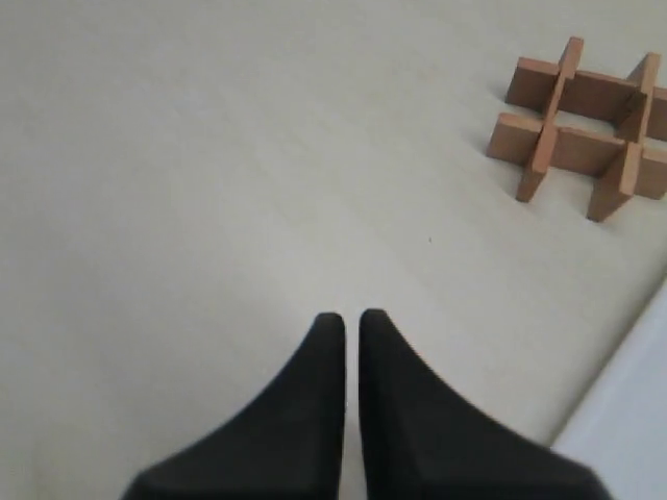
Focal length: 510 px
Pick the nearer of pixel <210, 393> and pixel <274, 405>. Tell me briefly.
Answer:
pixel <274, 405>
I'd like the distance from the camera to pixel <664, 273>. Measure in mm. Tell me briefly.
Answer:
210 mm from the camera.
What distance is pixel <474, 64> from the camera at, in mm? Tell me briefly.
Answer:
Approximately 266 mm.
